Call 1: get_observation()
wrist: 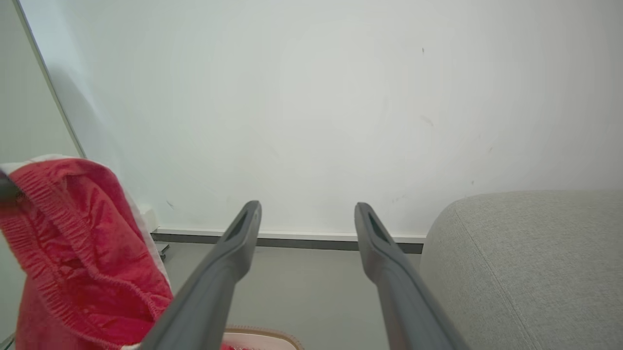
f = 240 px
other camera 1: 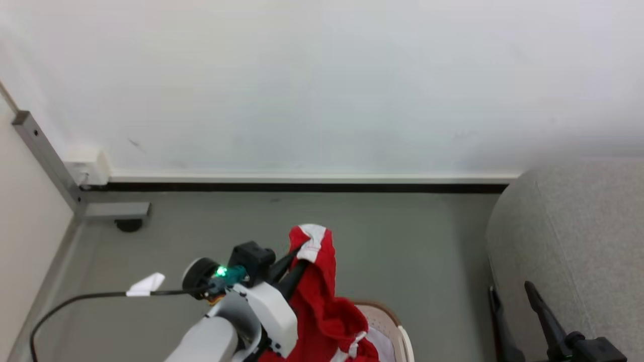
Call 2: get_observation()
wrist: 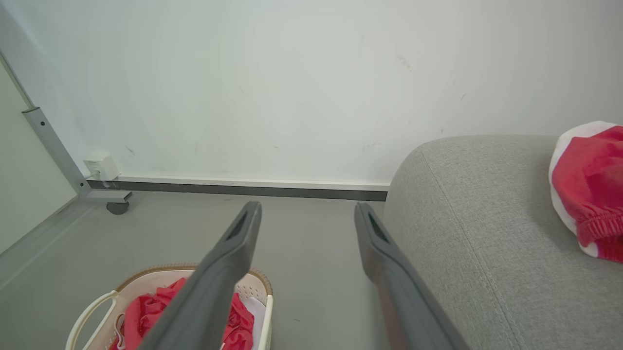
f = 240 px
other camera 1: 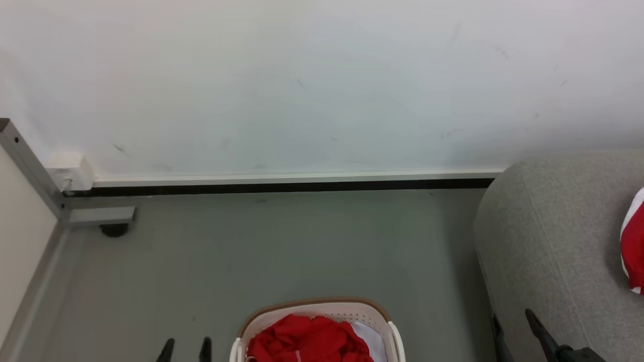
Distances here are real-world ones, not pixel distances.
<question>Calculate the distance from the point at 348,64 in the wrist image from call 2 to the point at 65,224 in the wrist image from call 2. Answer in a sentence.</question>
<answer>I get 105.1 centimetres.</answer>
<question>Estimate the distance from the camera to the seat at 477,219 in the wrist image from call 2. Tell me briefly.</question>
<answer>About 26.3 centimetres from the camera.</answer>
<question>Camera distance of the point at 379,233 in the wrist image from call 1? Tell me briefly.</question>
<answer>Roughly 9.1 centimetres from the viewpoint.</answer>
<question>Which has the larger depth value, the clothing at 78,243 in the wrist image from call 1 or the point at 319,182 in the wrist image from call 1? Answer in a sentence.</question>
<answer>The point at 319,182 in the wrist image from call 1 is further away.</answer>
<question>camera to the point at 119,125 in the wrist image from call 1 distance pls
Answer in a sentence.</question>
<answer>That's 81.4 centimetres.</answer>
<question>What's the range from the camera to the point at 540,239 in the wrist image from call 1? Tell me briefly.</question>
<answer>28.6 centimetres or so.</answer>
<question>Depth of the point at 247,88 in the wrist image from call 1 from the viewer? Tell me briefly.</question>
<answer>Roughly 66.3 centimetres.</answer>
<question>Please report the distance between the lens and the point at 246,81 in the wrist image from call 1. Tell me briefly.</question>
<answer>Roughly 65.5 centimetres.</answer>
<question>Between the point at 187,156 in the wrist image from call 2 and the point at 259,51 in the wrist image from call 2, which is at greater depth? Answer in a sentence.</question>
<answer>The point at 187,156 in the wrist image from call 2 is the farther one.</answer>
